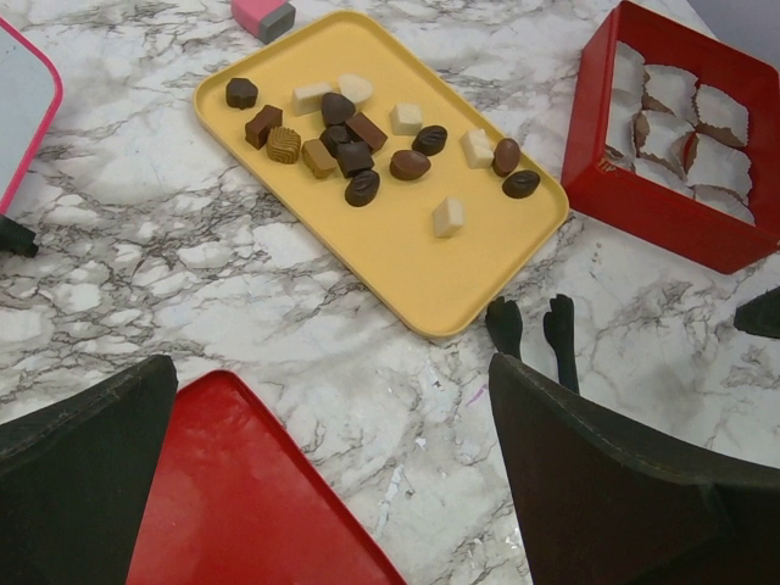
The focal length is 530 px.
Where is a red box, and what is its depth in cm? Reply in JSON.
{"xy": [614, 195], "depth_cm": 48.0}
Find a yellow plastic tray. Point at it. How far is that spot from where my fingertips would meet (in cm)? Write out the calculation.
Where the fingertips would meet: pixel (330, 365), depth ≈ 14.9 cm
Yellow plastic tray: pixel (435, 277), depth ≈ 44.2 cm
Ahead = object depth - fingertip depth = 44.2 - 14.9 = 29.3 cm
Right of the fingertips ≈ 7.4 cm
Down from the fingertips ≈ -3.7 cm
Distance = √(ahead² + right² + down²) = √(29.3² + 7.4² + (-3.7)²) = 30.4 cm
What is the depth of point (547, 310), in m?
0.457
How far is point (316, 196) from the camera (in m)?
0.446
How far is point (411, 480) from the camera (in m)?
0.373
